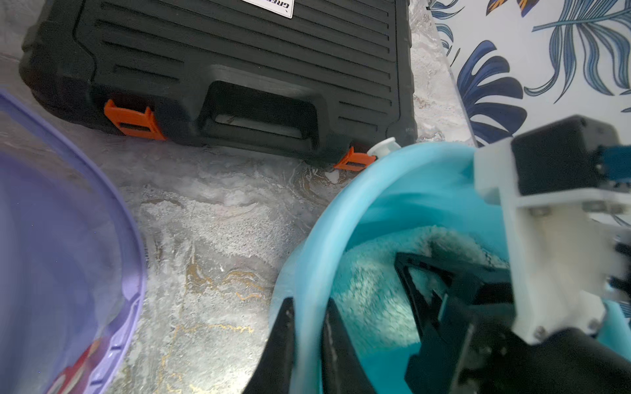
Measure how far the cloth at column 372, row 289 and the spot at pixel column 222, row 109 are from each other. I need it in inches.
Answer:
8.3 inches
Tell me how far into the scene the cloth at column 372, row 289 sits, measured from the camera. I need it in inches.
Answer:
7.2 inches
Distance of the spot at pixel column 468, row 151 from the lens in inches?
Answer:
4.7 inches
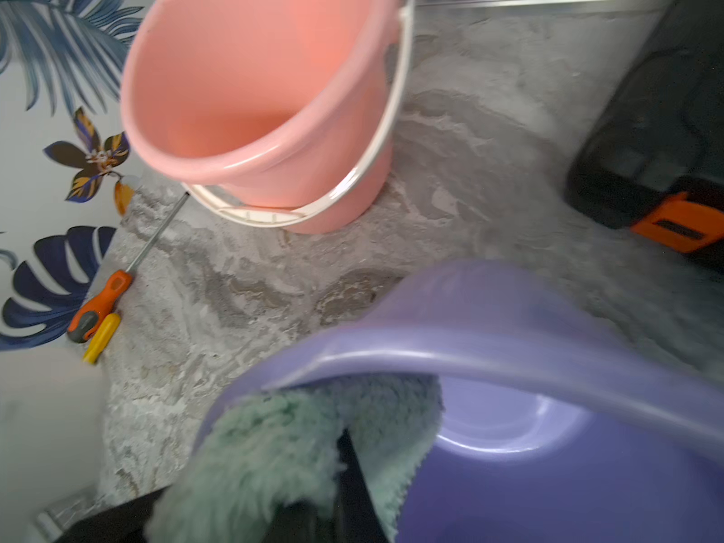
Measure how far the spot at pixel column 215, row 366 and the spot at pixel column 107, row 322 are from each other. I need it in inches.
Answer:
7.1 inches
Tell me how far into the scene the spot at pixel column 470, row 67 sits, measured from the camera. I need it in inches.
Answer:
14.3 inches
Distance of the spot at pixel column 229, row 69 from the lens in inches?
Answer:
11.0 inches
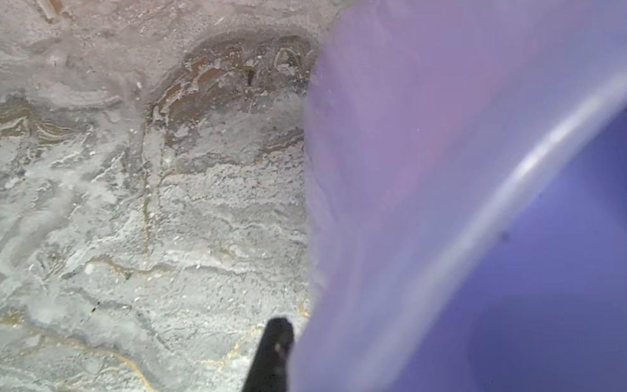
Measure how far the spot at pixel column 56, row 293 and the spot at pixel column 129, row 176 are from each other. I need it in inches.
Answer:
2.6 inches
Tell me how far into the scene the spot at pixel column 16, row 344 sits, measured from the camera. I need it in inches.
Answer:
9.4 inches
Distance of the spot at pixel column 129, row 176 from the lens in inches?
Answer:
9.6 inches
